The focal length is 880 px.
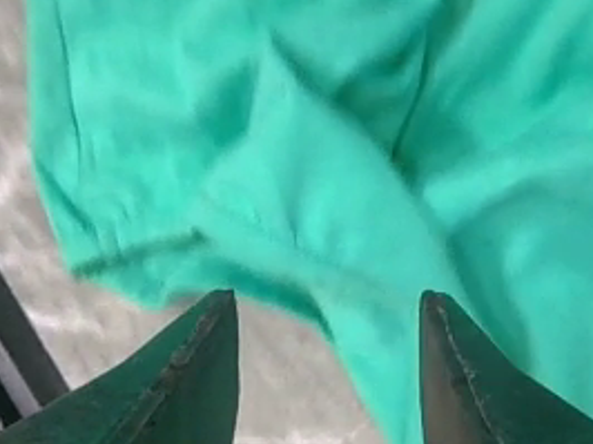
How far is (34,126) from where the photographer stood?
0.293 m

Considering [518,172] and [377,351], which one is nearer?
[518,172]

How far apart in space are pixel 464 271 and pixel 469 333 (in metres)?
0.114

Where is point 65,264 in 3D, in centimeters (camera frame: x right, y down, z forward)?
(-7.6, 1.4, 29.5)

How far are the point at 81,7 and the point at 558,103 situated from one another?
150 millimetres

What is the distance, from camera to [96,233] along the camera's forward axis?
29.3cm

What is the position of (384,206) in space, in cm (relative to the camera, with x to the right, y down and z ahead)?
(2.2, -0.4, 21.4)

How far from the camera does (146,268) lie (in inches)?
11.42

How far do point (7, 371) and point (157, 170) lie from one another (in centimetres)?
11.2

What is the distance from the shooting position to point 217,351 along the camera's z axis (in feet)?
0.421

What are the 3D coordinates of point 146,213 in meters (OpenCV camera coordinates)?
(-0.048, -0.003, 0.285)

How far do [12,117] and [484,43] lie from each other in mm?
165

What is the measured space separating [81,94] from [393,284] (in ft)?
0.416

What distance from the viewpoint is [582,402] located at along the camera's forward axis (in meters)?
0.245

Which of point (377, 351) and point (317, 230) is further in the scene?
point (377, 351)

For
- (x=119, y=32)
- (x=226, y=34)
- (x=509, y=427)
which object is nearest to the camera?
(x=509, y=427)

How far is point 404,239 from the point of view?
0.712ft

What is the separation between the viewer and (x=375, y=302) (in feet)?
0.778

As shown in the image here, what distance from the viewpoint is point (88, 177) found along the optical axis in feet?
0.955

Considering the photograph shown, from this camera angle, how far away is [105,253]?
29.1 centimetres

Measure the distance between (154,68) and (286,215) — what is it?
0.082 m

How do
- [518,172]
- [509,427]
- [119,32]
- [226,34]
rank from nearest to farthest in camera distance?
[509,427], [518,172], [226,34], [119,32]

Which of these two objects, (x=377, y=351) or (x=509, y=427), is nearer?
(x=509, y=427)
